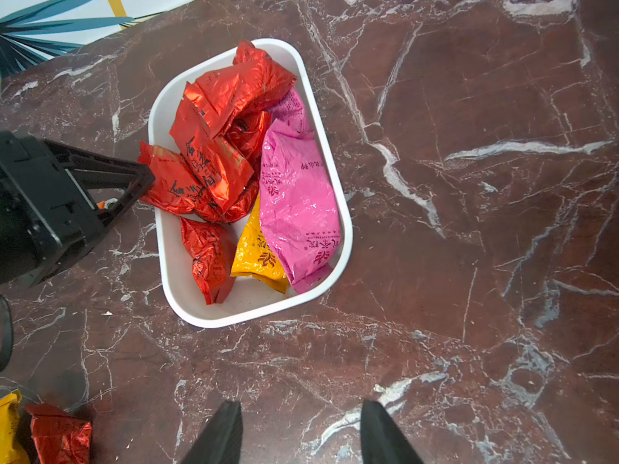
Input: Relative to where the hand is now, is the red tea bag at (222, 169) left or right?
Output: left
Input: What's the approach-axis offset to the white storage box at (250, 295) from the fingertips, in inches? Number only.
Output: 7.0
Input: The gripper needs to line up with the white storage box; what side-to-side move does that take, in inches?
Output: left 2.0
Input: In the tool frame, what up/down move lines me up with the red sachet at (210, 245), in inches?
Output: down 0.9
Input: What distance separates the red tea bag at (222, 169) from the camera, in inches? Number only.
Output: 10.1
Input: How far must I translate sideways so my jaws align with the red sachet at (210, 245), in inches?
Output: left 3.2
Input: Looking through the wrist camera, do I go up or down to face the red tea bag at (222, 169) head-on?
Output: up
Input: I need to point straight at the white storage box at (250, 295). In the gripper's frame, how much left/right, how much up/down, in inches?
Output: left 2.0 / down 3.0
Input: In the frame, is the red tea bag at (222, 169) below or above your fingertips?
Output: above
